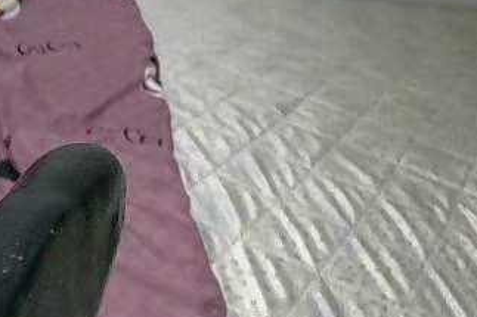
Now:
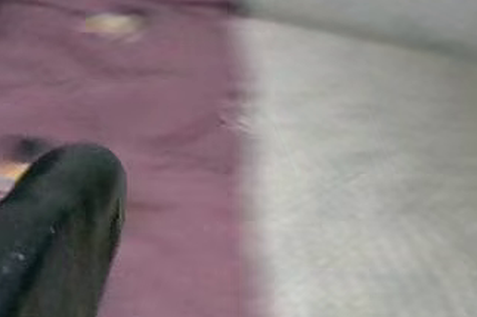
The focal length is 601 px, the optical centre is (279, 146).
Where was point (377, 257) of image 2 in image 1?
[308, 203]
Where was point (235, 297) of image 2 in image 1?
[177, 265]
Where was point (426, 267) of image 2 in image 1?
[355, 205]
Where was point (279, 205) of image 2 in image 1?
[204, 167]
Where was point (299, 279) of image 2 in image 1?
[236, 237]
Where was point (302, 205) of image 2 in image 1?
[226, 163]
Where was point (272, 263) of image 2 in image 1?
[207, 225]
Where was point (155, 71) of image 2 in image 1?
[49, 45]
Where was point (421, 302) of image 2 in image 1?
[356, 240]
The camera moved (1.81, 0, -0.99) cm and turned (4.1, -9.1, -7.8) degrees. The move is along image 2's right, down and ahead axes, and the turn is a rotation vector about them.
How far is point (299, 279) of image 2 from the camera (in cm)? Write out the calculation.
Same point in image 1: (236, 237)
Lens distortion: small
With the camera's turn undone = (236, 237) rotated by (-4.1, 9.1, 7.8) degrees = (316, 281)
Parallax in x = 316 - 299 = 17 px
Pixels from centre = 316 - 279 = 37 px
Depth = (focal length × move right - pixels from centre × move ahead) / parallax = (601 × 1.81 - 37 × (-0.99)) / 17 = (1087.81 - (-36.63)) / 17 = 1124.44 / 17 = 66.1 cm
